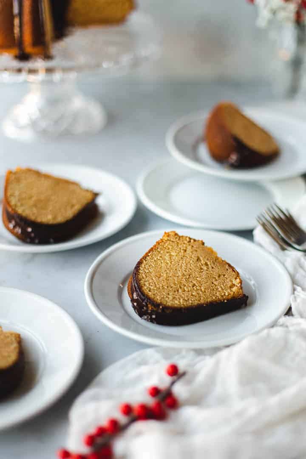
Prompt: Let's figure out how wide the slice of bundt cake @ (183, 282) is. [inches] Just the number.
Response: 3.5

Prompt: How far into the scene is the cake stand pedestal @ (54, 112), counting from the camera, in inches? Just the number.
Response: 39.6

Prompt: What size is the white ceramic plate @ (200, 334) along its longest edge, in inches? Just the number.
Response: 6.6

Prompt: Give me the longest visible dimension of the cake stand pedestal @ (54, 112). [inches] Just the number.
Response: 4.9

